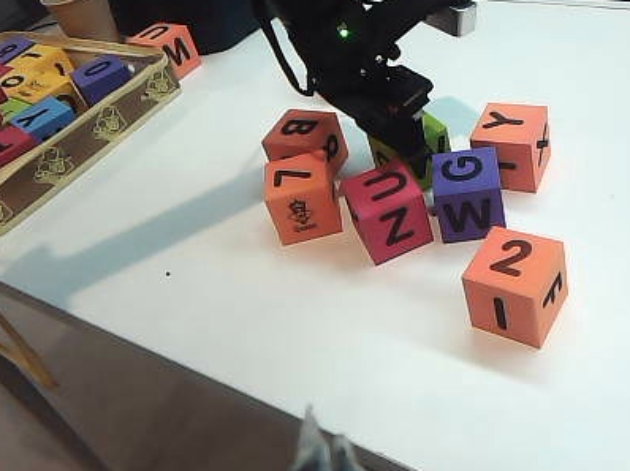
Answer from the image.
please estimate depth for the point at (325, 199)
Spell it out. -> Fifty-seven centimetres
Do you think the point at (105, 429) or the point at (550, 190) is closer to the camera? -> The point at (550, 190)
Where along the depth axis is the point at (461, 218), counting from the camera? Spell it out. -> Fifty-three centimetres
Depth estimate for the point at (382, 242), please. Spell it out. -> Fifty-four centimetres
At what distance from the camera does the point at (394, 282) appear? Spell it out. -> Fifty-three centimetres
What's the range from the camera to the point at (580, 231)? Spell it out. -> Fifty-two centimetres
